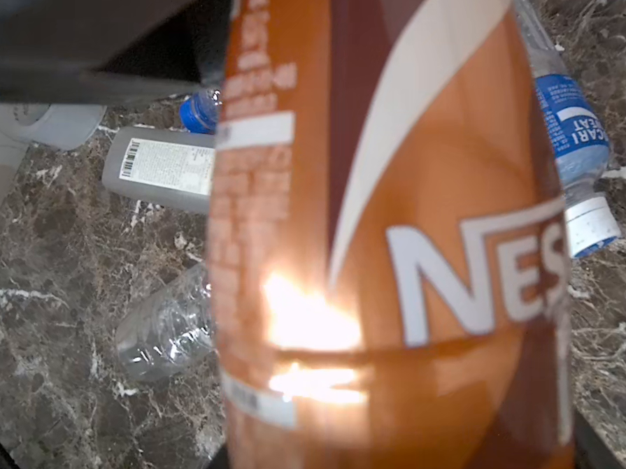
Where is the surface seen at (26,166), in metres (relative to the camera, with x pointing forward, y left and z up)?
(0.628, 0.323, 0.081)

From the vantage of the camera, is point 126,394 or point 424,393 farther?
point 126,394

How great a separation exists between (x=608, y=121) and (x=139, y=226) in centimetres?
41.9

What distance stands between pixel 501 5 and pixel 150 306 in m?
0.44

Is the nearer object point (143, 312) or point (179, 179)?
point (179, 179)

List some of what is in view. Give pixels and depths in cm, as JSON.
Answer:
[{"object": "brown-labelled plastic bottle", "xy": [398, 263], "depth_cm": 5.7}]

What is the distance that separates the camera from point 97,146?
0.56 m

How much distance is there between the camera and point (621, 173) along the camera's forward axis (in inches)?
9.93

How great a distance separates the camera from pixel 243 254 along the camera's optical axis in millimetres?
66

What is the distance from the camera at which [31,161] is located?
62.3 cm

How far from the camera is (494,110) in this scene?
5.6 cm

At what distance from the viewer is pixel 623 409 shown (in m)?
0.24

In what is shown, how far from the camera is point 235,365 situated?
7.0 cm

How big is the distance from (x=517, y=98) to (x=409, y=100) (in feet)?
0.05

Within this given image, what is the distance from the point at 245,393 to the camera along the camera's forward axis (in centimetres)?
6.9

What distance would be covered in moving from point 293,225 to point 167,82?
4.5 cm

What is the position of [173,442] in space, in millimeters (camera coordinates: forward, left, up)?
(421, 101, -148)

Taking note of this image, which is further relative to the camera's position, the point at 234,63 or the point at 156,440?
the point at 156,440
